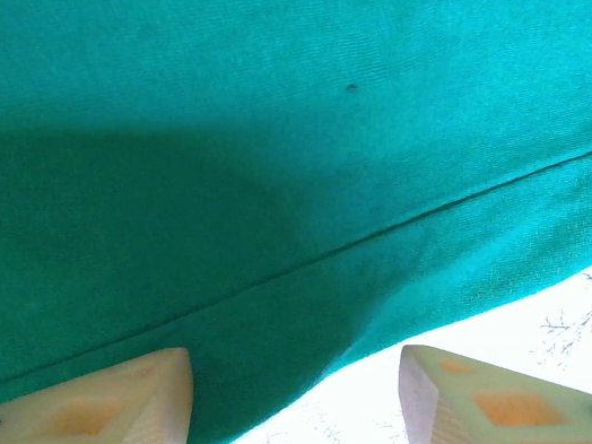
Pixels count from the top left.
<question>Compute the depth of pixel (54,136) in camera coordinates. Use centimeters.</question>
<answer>9.4cm</answer>
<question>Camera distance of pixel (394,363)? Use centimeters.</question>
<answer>12.7cm</answer>
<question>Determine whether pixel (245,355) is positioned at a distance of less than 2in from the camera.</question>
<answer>no</answer>
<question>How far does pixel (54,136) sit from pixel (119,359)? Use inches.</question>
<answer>2.1in</answer>
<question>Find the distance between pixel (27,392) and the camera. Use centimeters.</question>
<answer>10.3cm</answer>
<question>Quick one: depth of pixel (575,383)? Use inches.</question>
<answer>5.9in</answer>
